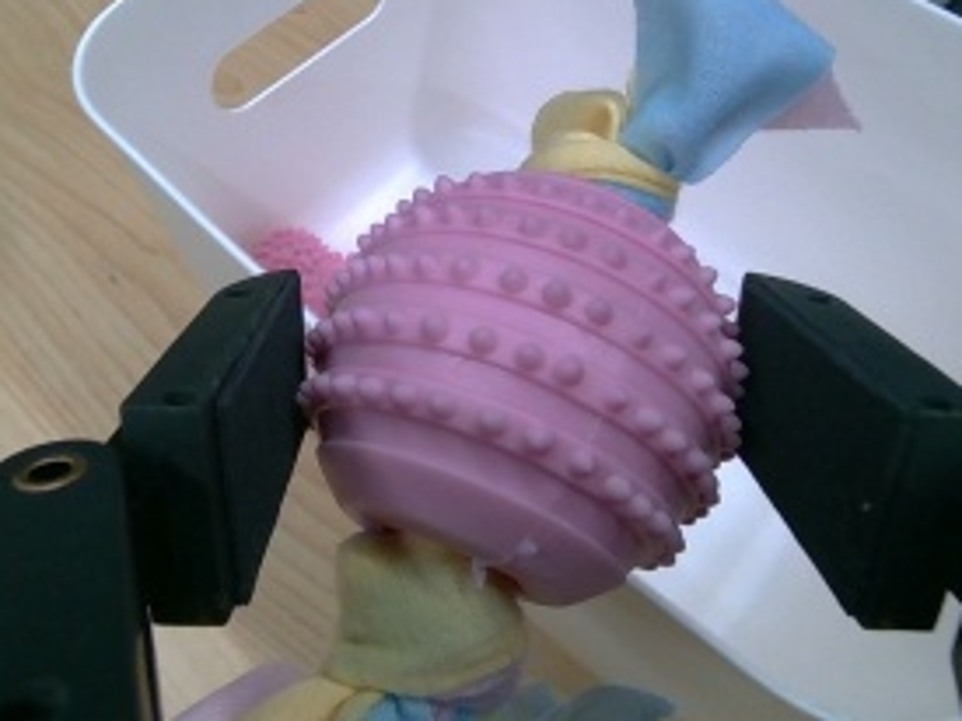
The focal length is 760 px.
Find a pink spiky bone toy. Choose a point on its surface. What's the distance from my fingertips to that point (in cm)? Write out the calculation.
Where the fingertips would meet: at (517, 344), depth ≈ 11.2 cm
Pink spiky bone toy: at (522, 390), depth ≈ 7.8 cm
Forward = object depth - fingertip depth = 7.8 - 11.2 = -3.4 cm
Right of the fingertips ≈ -0.2 cm
Down from the fingertips ≈ 0.3 cm
Straight-line distance = √(forward² + right² + down²) = √((-3.4)² + (-0.2)² + 0.3²) = 3.4 cm
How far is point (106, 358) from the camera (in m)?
0.321
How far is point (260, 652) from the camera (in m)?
0.265
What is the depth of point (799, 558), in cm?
26.8
